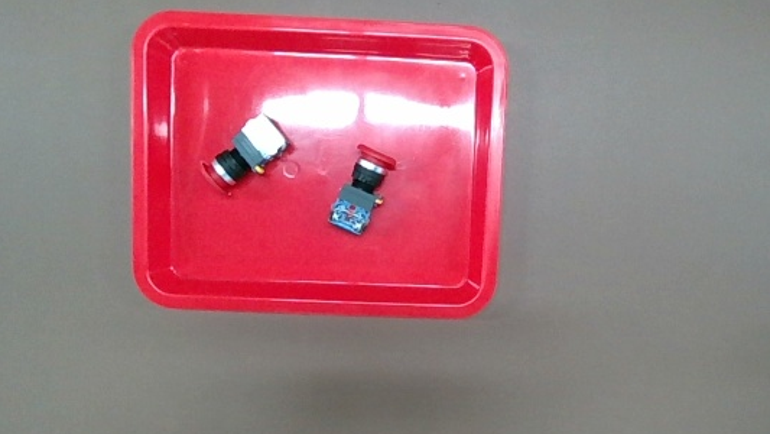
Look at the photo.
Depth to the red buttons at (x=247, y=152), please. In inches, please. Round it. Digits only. 20
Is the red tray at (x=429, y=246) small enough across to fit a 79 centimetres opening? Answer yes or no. Yes
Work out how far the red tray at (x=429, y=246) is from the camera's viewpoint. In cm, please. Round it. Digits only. 54
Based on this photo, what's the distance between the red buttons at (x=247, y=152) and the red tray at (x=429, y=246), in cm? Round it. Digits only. 19
